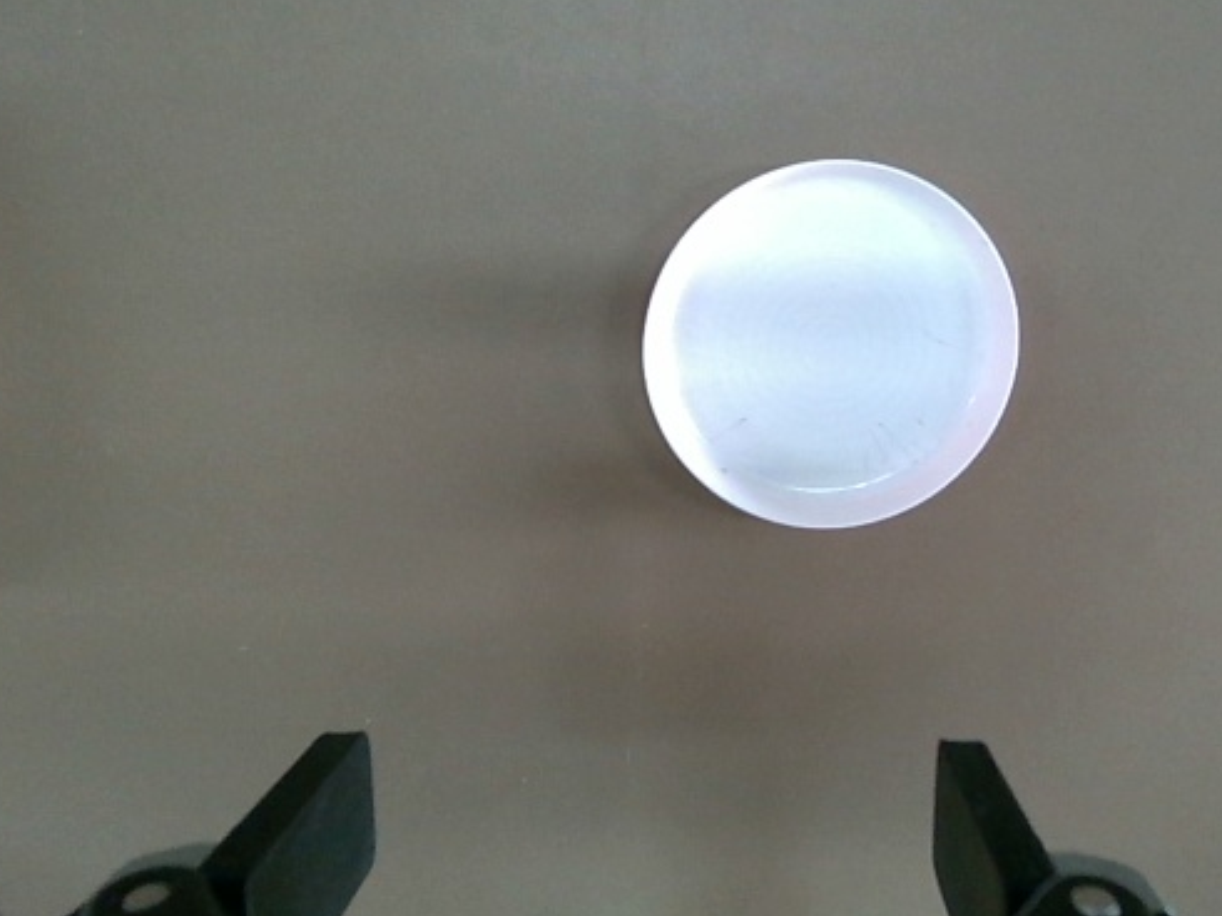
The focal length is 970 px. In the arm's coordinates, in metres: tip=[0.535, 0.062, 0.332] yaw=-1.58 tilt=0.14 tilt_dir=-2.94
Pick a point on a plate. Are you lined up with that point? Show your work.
Plate: pixel (832, 314)
Where the gripper would land: (675, 368)
Gap right in the picture: about 0.078 m
Gap up in the picture: about 0.024 m
Picture right, in the arm's axes = (cos(yaw), sin(yaw)) = (cos(-1.58), sin(-1.58)) = (-0.009, -1.000)
Picture up, in the arm's axes = (-sin(yaw), cos(yaw)) = (1.000, -0.009)
Move = gap right * picture right + gap up * picture up = 0.078 * (-0.009, -1.000) + 0.024 * (1.000, -0.009) = (0.023, -0.078) m
Target = tip + move = (0.535, 0.062) + (0.023, -0.078) = (0.558, -0.016) m
Length of the move = sqrt(0.023^2 + (-0.078)^2) = 0.081 m
Lined up (within 0.02 m)? 0.081 >= 0.02, so no
